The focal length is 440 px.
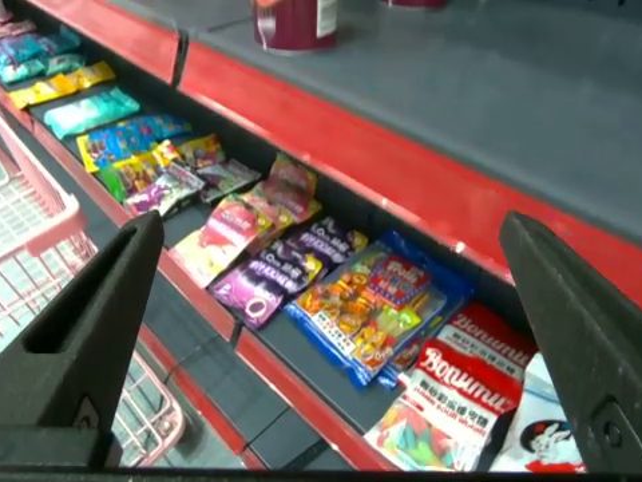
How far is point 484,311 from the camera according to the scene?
66.8 cm

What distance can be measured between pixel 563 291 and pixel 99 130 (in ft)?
3.727

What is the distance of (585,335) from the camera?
0.091m

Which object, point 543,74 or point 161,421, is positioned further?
point 161,421

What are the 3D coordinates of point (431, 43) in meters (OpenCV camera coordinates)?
(0.087, -0.156, 0.354)

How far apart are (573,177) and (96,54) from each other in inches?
56.67

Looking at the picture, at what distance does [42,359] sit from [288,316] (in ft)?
1.929

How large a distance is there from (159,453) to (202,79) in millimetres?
836

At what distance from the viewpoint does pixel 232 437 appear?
0.940 meters

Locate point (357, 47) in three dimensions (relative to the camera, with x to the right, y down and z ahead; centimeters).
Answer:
(2.8, -14.8, 33.9)

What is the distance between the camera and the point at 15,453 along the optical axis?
58 millimetres

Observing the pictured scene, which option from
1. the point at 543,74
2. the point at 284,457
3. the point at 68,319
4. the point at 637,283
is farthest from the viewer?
the point at 284,457

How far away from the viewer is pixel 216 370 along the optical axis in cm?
104.3

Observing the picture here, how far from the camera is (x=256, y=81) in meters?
0.298

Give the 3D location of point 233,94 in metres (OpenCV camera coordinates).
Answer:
(-0.063, -0.105, 0.312)

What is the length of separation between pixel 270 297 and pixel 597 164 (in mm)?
499

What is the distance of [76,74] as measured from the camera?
120.8cm

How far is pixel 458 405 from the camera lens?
52.9 cm

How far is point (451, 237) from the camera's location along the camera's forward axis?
22.8 centimetres

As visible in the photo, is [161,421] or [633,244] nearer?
[633,244]

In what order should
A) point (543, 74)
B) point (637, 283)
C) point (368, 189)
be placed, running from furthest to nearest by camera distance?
point (543, 74) → point (368, 189) → point (637, 283)

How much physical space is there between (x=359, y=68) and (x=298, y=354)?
418 mm
